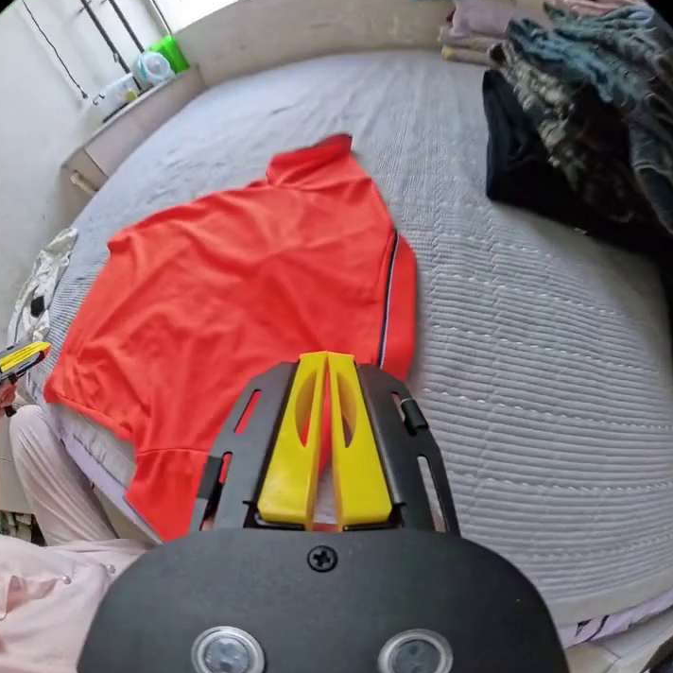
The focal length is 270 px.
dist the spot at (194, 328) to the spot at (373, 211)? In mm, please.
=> 308
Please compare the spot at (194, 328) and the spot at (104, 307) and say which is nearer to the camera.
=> spot at (194, 328)
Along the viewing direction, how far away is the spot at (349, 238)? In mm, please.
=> 350
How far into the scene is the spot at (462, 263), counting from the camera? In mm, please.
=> 314
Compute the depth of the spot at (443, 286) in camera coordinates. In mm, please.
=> 305
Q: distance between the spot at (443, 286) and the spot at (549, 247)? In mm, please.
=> 190
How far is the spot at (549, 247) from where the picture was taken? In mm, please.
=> 300
